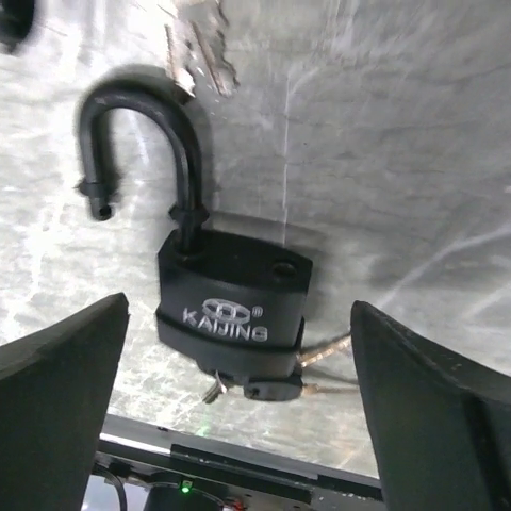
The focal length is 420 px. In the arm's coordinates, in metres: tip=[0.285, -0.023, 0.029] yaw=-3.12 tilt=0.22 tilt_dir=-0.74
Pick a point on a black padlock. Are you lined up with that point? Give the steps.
Black padlock: at (232, 287)
Going straight down, the gripper lands at: (239, 307)
Gap right in the image ≈ -0.001 m
Gap up in the image ≈ 0.014 m
Image right, in the arm's axes = (cos(yaw), sin(yaw)) = (cos(-3.12), sin(-3.12)) = (-1.000, -0.022)
Image up, in the arm's axes = (-sin(yaw), cos(yaw)) = (0.022, -1.000)
Move = gap right × image right + gap up × image up = -0.001 × (-1.000, -0.022) + 0.014 × (0.022, -1.000) = (0.001, -0.014) m
Target = tip + move = (0.285, -0.023) + (0.001, -0.014) = (0.286, -0.037) m
Length of the move = √(0.001² + (-0.014)²) = 0.014 m
Lined up (within 0.02 m)? 0.014 < 0.02, so yes
